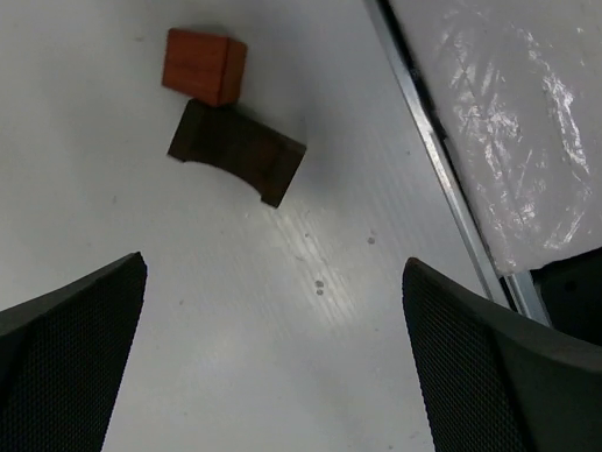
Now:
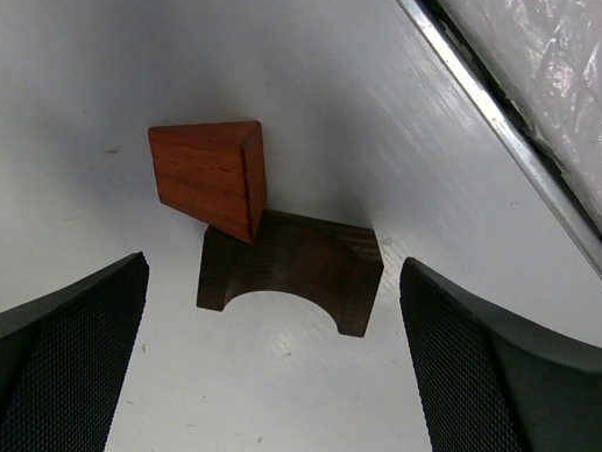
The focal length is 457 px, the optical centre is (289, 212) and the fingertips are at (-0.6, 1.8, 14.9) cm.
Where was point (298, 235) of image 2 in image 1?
[250, 132]
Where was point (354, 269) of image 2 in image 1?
[281, 155]
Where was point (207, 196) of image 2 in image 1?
[197, 74]
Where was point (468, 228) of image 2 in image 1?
[373, 166]
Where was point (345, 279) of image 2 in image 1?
[274, 162]
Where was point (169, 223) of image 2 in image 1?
[163, 102]
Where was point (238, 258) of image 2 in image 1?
[204, 129]
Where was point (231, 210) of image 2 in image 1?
[210, 83]
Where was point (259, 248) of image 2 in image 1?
[220, 131]
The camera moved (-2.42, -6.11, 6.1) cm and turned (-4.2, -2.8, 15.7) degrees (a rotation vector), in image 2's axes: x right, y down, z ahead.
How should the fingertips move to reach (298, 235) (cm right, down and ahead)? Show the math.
Match in image 1: (250, 132)
Lens distortion: small
Corrected for the turn = (250, 132) rotated by (4.2, 2.8, -15.7) degrees = (247, 109)
Shift in y = 109 - 235 = -126 px
Pixels from centre = 109 - 212 = -103 px
Depth = (focal length * move down - pixels from centre * move ahead) / shift = (457 * (-6.11) - (-103) * 6.1) / (-126) = (-2792.27 - (-628.3)) / (-126) = -2163.97 / (-126) = 17.2 cm
Right of the camera = (x - centre x) * depth / focal length = (298 - 289) * 17.2 / 457 = 0.3 cm
Down from the camera = (y - centre y) * depth / focal length = (235 - 212) * 17.2 / 457 = 0.9 cm
Offset = (right, down, depth) - fingertips = (0.3, 0.9, 17.2) - (-0.6, 1.8, 14.9) = (0.9, -0.9, 2.3) cm
Is that point where the fingertips would close? no
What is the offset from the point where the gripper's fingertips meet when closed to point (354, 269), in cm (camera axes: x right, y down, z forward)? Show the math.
Match in image 1: (281, 155)
Lens distortion: small
Corrected for the turn = (281, 155) rotated by (4.2, 2.8, -15.7) degrees = (283, 122)
Shift in y = 122 - 269 = -147 px
Pixels from centre = 122 - 212 = -90 px
Depth = (focal length * move down - pixels from centre * move ahead) / shift = (457 * (-6.11) - (-90) * 6.1) / (-147) = (-2792.27 - (-549)) / (-147) = -2243.27 / (-147) = 15.3 cm
Right of the camera = (x - centre x) * depth / focal length = (354 - 289) * 15.3 / 457 = 2.2 cm
Down from the camera = (y - centre y) * depth / focal length = (269 - 212) * 15.3 / 457 = 1.9 cm
Offset = (right, down, depth) - fingertips = (2.2, 1.9, 15.3) - (-0.6, 1.8, 14.9) = (2.8, 0.1, 0.4) cm
Is that point where the fingertips would close? maybe
